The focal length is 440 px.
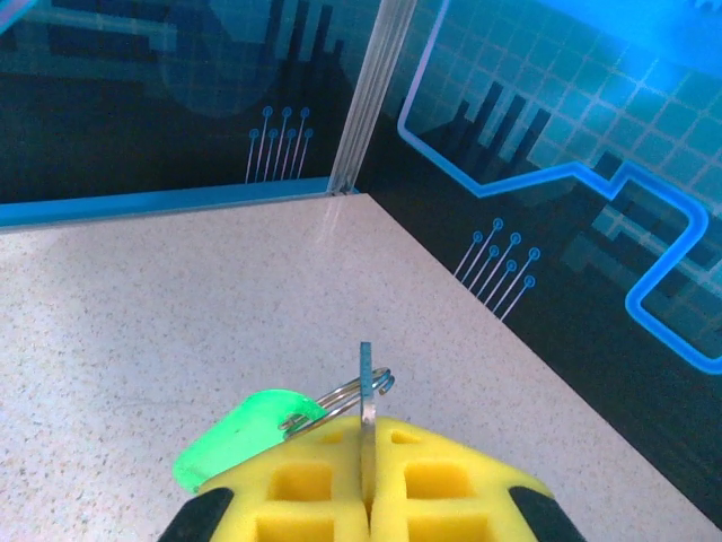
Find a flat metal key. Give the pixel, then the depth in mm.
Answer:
(366, 373), 59 mm

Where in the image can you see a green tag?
(237,438)

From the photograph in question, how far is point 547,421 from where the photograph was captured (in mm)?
572

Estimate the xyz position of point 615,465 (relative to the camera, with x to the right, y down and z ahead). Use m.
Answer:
(0.319, 0.240, 0.551)

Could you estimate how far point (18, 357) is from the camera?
16.62 inches

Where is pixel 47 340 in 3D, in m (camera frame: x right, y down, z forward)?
(-0.320, 0.066, 0.444)

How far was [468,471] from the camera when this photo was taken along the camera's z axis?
0.224ft

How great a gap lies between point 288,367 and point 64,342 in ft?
0.760

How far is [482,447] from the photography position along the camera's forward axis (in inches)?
20.05

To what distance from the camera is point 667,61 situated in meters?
0.488

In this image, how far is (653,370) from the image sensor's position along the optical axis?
1.814ft

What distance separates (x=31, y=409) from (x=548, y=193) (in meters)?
0.645

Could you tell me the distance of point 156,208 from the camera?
0.704 m

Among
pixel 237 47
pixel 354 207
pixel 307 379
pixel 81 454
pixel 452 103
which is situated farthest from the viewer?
pixel 354 207

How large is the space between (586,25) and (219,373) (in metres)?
0.603

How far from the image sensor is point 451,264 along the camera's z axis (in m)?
0.763

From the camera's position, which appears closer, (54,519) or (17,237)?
(54,519)

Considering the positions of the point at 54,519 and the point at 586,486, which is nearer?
the point at 54,519

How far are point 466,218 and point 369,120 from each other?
28.0 centimetres
